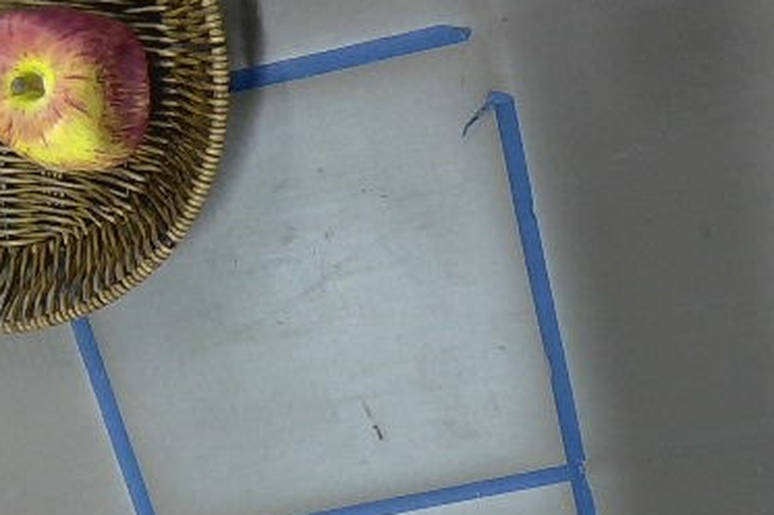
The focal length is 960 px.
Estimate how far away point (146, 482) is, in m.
0.53
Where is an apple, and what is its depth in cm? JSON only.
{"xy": [57, 73], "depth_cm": 41.0}
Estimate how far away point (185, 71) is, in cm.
46.4
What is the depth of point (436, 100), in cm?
47.5
